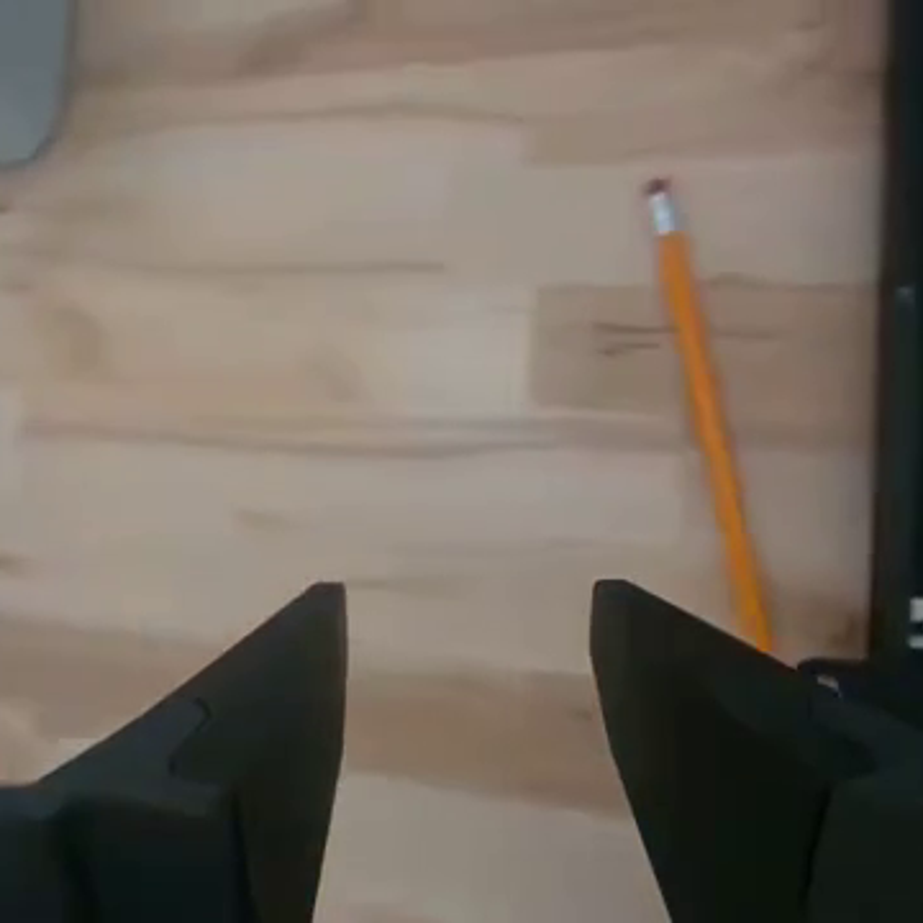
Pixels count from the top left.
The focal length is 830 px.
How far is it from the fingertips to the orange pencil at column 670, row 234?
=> 207 mm.
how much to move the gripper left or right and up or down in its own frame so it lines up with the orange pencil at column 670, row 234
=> Right 81 mm, up 31 mm.
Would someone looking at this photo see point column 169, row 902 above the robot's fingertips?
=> No.
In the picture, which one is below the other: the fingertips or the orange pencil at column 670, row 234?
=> The fingertips.
